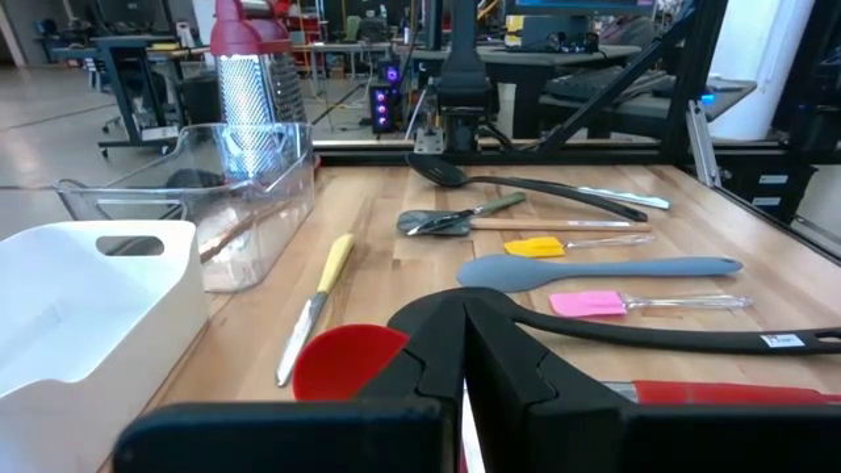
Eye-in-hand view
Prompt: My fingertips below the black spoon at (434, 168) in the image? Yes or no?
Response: Yes.

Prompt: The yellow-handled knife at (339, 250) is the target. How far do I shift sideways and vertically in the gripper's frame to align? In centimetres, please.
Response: Shift 7.9 cm to the left and 7.0 cm down.

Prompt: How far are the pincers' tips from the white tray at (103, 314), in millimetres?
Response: Roughly 311 mm.

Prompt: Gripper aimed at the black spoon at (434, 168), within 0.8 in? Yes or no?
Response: No.

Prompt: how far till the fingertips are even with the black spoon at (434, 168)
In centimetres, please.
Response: It's 38.4 cm.

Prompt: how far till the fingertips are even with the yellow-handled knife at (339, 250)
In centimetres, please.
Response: Around 22.4 cm forward.

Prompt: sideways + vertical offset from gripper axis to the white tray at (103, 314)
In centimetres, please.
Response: The sideways and vertical offset from the gripper's axis to the white tray at (103, 314) is 24.2 cm to the left and 9.8 cm down.

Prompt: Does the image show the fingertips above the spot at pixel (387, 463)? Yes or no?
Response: Yes.

